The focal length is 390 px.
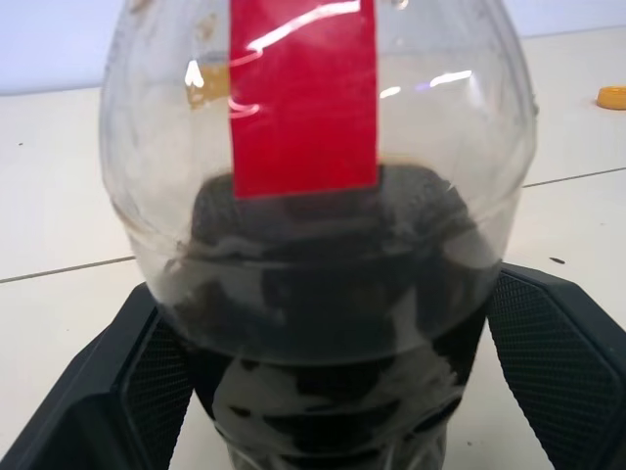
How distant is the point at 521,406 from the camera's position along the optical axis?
0.253 ft

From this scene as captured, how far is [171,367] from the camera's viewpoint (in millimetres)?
71

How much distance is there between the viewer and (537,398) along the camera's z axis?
0.073 metres

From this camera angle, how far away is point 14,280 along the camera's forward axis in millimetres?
197

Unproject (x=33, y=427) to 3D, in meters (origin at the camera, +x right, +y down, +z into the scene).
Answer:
(-0.041, 0.028, 0.055)

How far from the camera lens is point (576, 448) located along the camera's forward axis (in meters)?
0.063

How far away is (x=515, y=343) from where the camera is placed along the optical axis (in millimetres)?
80

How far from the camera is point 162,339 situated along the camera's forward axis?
7.0 cm

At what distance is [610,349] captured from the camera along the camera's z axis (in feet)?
0.198

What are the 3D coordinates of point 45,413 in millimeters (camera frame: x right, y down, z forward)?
(-40, 26, 56)

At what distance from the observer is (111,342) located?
2.53 inches

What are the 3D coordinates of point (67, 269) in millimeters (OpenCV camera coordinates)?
(-131, 17, 201)
